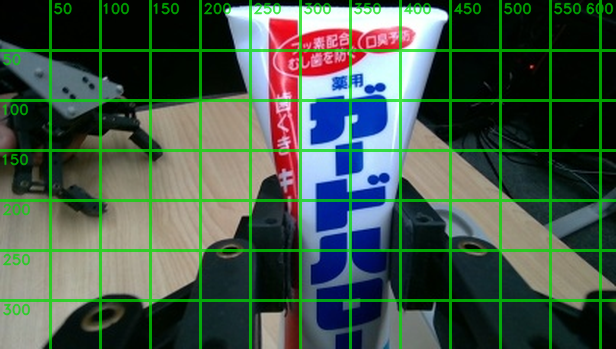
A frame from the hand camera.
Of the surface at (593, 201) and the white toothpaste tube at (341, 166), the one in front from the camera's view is the white toothpaste tube at (341, 166).
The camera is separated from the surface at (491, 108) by 165.3 centimeters.
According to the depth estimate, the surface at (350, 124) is 7.5 centimeters from the camera.
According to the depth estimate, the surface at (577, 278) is 34.5 centimeters from the camera.
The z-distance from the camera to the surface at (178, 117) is 45.5 centimeters.
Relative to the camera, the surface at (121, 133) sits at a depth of 41.8 centimeters.
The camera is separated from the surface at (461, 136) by 162.8 centimeters.
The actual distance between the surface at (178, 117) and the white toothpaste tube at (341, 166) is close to 43.3 centimeters.
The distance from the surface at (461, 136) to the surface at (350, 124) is 175.1 centimeters.
